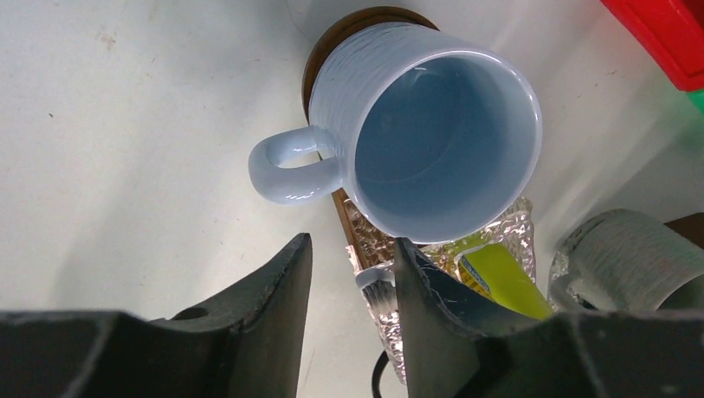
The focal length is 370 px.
Pixel x=581, y=88 — depth? Roughly is fine. Reply in plain English.
Answer:
Pixel x=581, y=88 sits 30 cm from the camera.
Distance of pixel x=60, y=24 from camera < 30 cm?
Answer:
Yes
For pixel x=103, y=90 and pixel x=203, y=210, whose distance to the camera is larger? Reply in plain English.
Answer:
Looking at pixel x=103, y=90 and pixel x=203, y=210, the one further back is pixel x=203, y=210.
For this image, determine the depth of pixel x=85, y=82. Roughly is fine. Reply in plain English.
Answer:
The z-distance from the camera to pixel x=85, y=82 is 22 cm.
how far away is pixel x=216, y=131 from the camera in this shot
Roughly is fine. Reply in plain English.
Answer:
Along the camera's viewing axis, pixel x=216, y=131 is 25 cm out.
What distance separates pixel x=335, y=381 from the camera? Roughly is fine. Reply in plain English.
Answer:
In camera coordinates, pixel x=335, y=381 has a depth of 38 cm.
